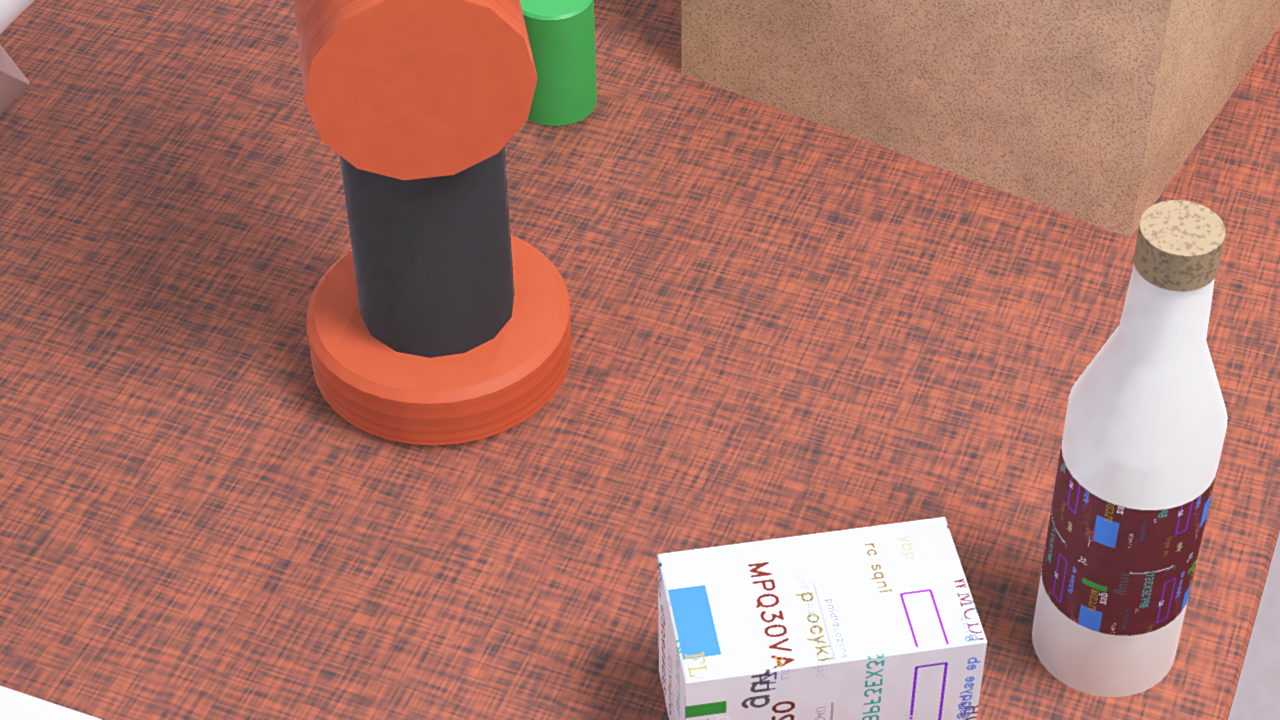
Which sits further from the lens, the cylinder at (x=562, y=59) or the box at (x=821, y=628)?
cylinder
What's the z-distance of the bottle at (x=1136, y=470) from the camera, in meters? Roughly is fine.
0.90
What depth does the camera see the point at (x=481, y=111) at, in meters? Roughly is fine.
0.98
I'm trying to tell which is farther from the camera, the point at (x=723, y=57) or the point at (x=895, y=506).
point at (x=723, y=57)
